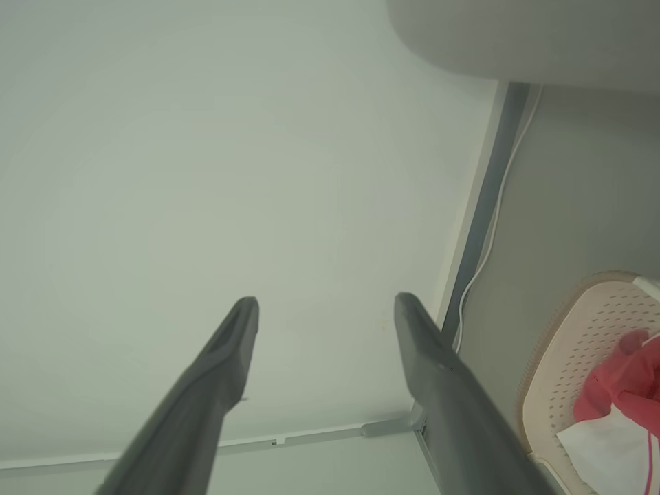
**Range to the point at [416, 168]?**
27.1 in.

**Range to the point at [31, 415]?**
28.4 in.

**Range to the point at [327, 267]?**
28.7 in.

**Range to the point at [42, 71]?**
19.4 in.

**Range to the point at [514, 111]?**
26.6 in.

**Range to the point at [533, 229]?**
25.1 in.

